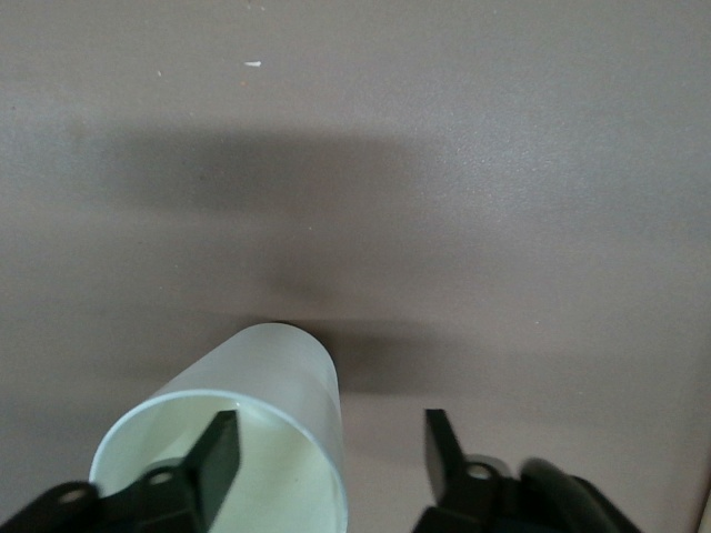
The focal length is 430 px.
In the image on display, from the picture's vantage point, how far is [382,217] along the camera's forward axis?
0.601 ft

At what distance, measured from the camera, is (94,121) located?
179 millimetres

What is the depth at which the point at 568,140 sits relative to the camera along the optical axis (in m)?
0.17

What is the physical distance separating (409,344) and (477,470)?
88 millimetres

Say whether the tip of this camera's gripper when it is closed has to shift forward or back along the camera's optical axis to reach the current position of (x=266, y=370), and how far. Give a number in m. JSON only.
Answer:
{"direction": "back", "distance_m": 0.029}

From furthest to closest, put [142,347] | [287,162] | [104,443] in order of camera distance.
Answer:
[142,347] → [287,162] → [104,443]

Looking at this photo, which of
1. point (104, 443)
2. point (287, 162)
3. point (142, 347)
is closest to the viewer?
point (104, 443)

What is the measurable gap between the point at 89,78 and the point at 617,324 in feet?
0.81

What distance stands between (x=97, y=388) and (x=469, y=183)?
19.9 centimetres

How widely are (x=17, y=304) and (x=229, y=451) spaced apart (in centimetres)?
13.6

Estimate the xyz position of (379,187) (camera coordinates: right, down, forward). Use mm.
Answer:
(9, -34, 180)

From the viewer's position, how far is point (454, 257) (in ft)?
0.61

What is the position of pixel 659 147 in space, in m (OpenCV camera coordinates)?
(0.122, -0.049, 0.172)

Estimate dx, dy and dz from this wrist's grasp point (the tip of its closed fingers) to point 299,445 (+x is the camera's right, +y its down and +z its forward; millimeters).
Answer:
(-15, 19, 25)

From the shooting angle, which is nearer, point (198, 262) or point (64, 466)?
point (198, 262)

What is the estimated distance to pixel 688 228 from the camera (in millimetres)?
179

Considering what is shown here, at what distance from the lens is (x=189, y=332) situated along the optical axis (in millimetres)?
199

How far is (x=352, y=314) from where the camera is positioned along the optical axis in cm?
19.3

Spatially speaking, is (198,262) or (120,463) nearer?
(120,463)

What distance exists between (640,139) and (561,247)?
0.05 meters

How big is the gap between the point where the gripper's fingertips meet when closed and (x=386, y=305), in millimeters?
56

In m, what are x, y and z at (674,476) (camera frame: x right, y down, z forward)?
(0.153, 0.101, 0.206)

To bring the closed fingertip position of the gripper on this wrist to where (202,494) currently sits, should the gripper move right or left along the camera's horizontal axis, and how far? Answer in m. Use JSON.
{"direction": "left", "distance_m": 0.033}

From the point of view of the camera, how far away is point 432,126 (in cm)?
17.4

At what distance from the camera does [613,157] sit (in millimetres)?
174

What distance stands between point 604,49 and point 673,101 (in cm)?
3.5
